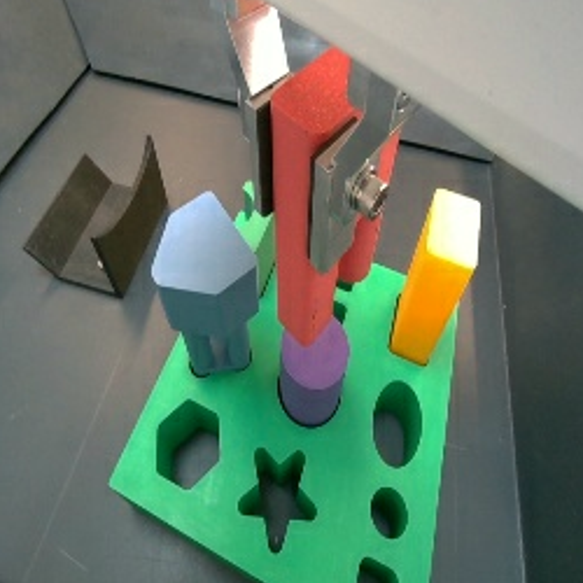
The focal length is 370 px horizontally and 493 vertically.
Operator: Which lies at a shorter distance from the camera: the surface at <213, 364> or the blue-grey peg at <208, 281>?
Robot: Measured from the camera, the closer of the surface at <213, 364> and the blue-grey peg at <208, 281> is the blue-grey peg at <208, 281>.
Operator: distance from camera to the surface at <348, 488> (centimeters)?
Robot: The surface at <348, 488> lies at roughly 26.8 centimeters from the camera.
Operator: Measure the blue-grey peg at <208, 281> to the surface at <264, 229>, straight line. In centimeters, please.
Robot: The distance of the blue-grey peg at <208, 281> from the surface at <264, 229> is about 9.8 centimeters.
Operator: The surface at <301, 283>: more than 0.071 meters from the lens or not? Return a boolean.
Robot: true
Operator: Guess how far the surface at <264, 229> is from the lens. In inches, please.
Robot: Looking through the camera, the surface at <264, 229> is about 12.2 inches away.
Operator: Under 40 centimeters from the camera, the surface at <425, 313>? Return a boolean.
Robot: true
